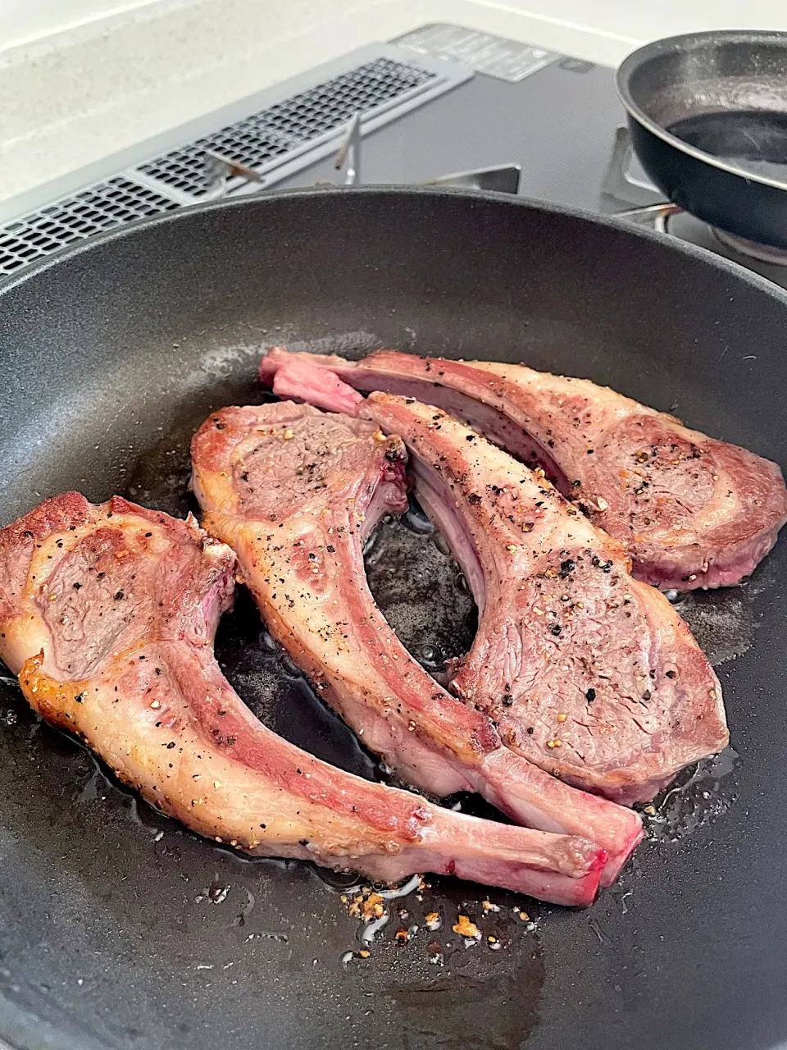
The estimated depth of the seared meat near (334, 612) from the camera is 10.7 inches.
